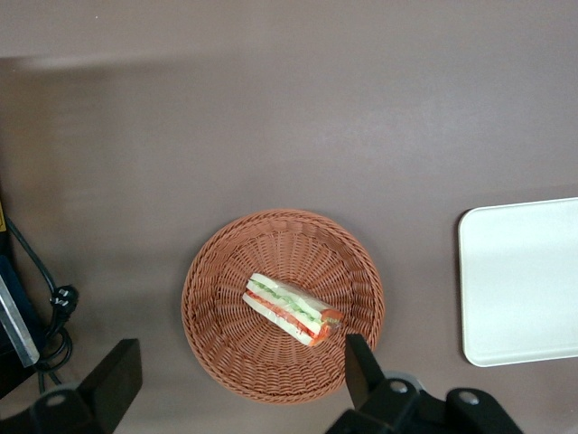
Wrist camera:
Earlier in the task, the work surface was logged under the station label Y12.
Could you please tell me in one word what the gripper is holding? Nothing
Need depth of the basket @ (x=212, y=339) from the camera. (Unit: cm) 53.3 centimeters
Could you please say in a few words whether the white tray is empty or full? It is empty
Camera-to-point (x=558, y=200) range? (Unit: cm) 55.1 centimeters
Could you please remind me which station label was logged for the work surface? The work surface was logged under station label Y12.
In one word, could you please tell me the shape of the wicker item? Round
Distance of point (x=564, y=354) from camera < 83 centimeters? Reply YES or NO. YES
